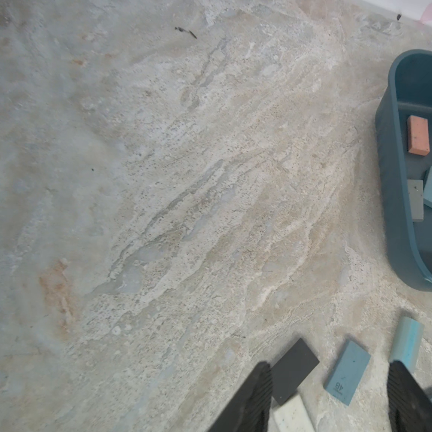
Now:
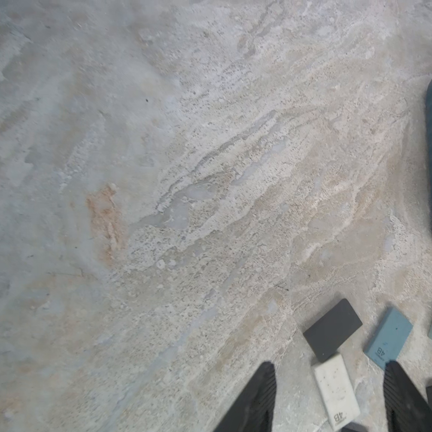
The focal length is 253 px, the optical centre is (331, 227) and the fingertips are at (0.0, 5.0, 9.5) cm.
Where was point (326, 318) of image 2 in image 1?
[282, 361]
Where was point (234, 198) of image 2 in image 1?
[186, 254]
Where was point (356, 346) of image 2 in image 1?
[316, 382]
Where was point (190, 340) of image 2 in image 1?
[150, 400]
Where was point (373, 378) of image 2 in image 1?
[334, 411]
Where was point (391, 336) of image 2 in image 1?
[348, 370]
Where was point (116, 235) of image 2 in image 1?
[70, 308]
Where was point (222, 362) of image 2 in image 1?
[183, 418]
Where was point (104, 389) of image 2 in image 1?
out of view
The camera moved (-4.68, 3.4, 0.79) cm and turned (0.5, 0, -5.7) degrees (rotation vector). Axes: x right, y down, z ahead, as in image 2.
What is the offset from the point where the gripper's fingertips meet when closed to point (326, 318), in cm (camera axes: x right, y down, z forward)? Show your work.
Same point in image 1: (282, 361)
Lens distortion: small
Corrected for the turn = (282, 361) rotated by (-0.5, 0, 5.7) degrees = (269, 358)
Parallax in x = 269 − 326 = -57 px
Pixels from centre = 269 − 331 = -62 px
Depth = (focal length × move right − pixels from centre × move ahead) / parallax = (253 × (-4.68) − (-62) × 0.79) / (-57) = (-1184.04 − (-48.98)) / (-57) = -1135.06 / (-57) = 19.9 cm
Right of the camera ≈ -0.4 cm
Down from the camera ≈ 6.7 cm
From the fingertips = (right, down, depth) − fingertips = (-0.4, 6.7, 19.9) − (0.0, 5.0, 9.5) = (-0.4, 1.7, 10.4) cm
Between the fingers? no
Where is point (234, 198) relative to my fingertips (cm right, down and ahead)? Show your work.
Same point in image 1: (186, 254)
Lens distortion: small
Corrected for the turn = (186, 254) rotated by (-0.5, 0, 5.7) degrees = (184, 242)
Parallax in x = 184 − 234 = -50 px
Pixels from centre = 184 − 331 = -147 px
Depth = (focal length × move right − pixels from centre × move ahead) / parallax = (253 × (-4.68) − (-147) × 0.79) / (-50) = (-1184.04 − (-116.13)) / (-50) = -1067.91 / (-50) = 21.4 cm
Right of the camera = (x − centre x) × depth / focal length = (234 − 331) × 21.4 / 253 = -8.2 cm
Down from the camera = (y − centre y) × depth / focal length = (198 − 227) × 21.4 / 253 = -2.5 cm
From the fingertips = (right, down, depth) − fingertips = (-8.2, -2.5, 21.4) − (0.0, 5.0, 9.5) = (-8.2, -7.5, 11.9) cm
Between the fingers? no
